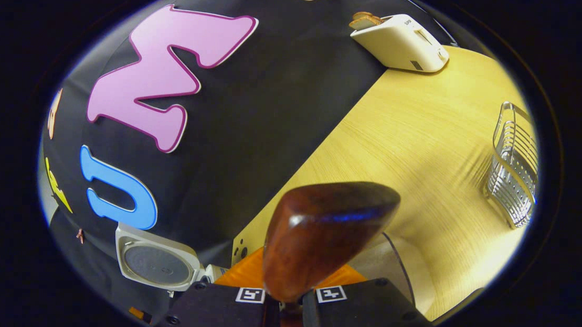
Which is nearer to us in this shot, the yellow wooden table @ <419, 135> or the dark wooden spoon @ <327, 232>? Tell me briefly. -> Pretty sure it's the dark wooden spoon.
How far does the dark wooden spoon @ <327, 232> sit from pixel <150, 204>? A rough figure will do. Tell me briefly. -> Looks like 50 centimeters.
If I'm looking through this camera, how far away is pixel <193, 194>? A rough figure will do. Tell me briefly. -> It's 39 centimeters away.
